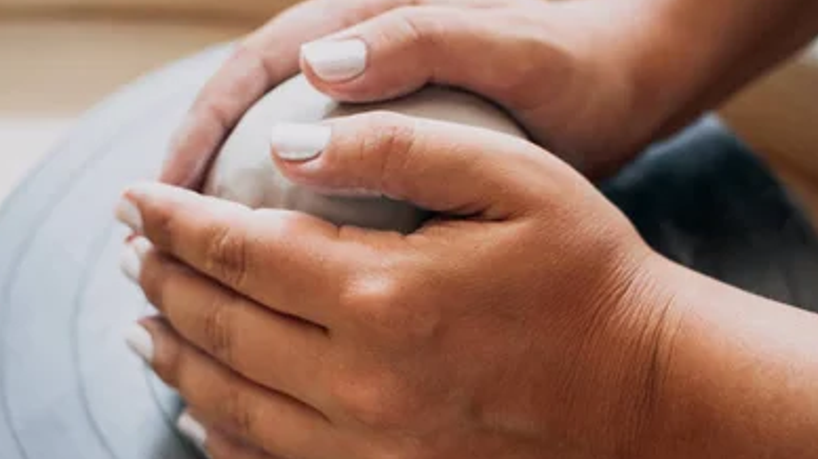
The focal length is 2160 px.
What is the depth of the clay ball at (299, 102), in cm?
55.5
